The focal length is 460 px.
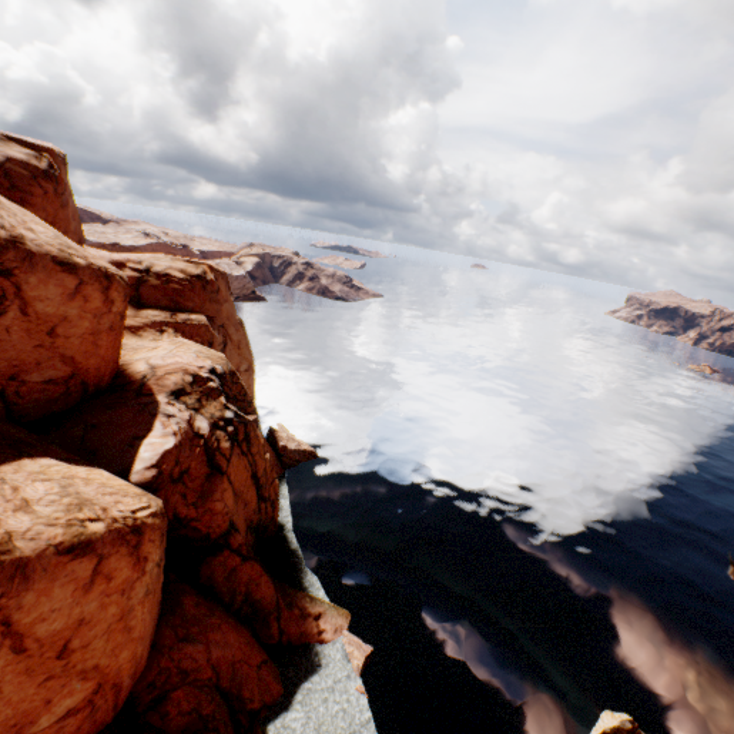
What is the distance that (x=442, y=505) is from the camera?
4750 centimetres

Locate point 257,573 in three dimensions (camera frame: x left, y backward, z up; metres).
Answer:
(7.01, -29.25, -13.45)

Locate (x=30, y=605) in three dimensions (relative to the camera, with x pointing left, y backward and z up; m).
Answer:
(11.60, -15.98, -8.30)

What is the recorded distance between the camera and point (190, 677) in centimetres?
2168

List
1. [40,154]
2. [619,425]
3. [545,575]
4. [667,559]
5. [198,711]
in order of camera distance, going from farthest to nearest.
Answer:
[619,425] → [667,559] → [545,575] → [40,154] → [198,711]

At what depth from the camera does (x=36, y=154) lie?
31.5 metres

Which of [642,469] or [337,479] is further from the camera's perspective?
[642,469]

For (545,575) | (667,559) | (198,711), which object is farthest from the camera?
(667,559)

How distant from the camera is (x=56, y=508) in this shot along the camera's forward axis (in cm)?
1804

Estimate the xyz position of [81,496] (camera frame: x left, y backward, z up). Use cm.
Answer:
(1177, -1925, -546)

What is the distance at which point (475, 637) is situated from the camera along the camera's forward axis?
105ft

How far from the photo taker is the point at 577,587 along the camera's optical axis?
38.3 m

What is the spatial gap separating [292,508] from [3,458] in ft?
91.1

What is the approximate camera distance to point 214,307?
50185mm

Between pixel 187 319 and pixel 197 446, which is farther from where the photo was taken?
pixel 187 319

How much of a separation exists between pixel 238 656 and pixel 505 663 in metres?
18.4

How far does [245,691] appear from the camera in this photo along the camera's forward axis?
23.5 metres

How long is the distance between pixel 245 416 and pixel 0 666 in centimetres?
1906

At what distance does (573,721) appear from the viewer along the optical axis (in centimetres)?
2703

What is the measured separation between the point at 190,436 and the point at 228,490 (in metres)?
4.26

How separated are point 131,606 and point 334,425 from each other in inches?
1690

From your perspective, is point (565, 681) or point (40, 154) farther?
point (40, 154)

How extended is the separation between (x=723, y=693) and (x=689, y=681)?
2232 millimetres
